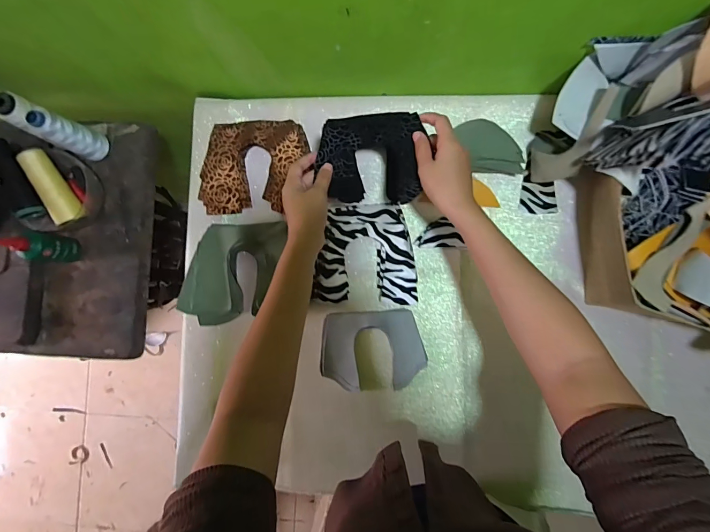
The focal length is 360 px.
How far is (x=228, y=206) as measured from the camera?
551 millimetres

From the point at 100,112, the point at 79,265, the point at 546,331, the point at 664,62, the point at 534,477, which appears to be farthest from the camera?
the point at 100,112

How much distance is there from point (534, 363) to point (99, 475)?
1.588 metres

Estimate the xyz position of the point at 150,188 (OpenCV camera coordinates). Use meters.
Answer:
(-0.345, -0.131, 0.613)

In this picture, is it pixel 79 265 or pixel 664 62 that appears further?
pixel 79 265

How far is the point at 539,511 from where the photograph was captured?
50.8 cm

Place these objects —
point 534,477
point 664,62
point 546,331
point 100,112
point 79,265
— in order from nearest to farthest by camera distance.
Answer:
point 546,331 → point 664,62 → point 534,477 → point 79,265 → point 100,112

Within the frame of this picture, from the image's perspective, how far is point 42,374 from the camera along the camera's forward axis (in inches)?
51.65

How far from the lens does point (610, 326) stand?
1.689 ft

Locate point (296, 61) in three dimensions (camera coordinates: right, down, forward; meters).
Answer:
(-0.081, -0.283, 0.502)

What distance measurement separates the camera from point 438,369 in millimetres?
537

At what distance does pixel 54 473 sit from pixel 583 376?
1.737 meters

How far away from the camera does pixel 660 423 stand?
275 mm

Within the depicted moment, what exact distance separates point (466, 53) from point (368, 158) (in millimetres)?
184

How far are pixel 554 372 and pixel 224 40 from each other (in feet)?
1.783

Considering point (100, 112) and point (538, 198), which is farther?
point (100, 112)

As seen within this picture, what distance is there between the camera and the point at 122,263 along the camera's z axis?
1.967ft

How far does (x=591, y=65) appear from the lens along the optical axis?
17.80 inches

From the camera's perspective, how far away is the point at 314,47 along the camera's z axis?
0.471m

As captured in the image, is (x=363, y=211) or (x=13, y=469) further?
(x=13, y=469)

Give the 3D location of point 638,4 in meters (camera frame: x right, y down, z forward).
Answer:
(0.312, -0.288, 0.400)

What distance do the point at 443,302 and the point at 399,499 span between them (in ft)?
0.920

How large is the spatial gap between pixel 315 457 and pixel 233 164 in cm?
45.7
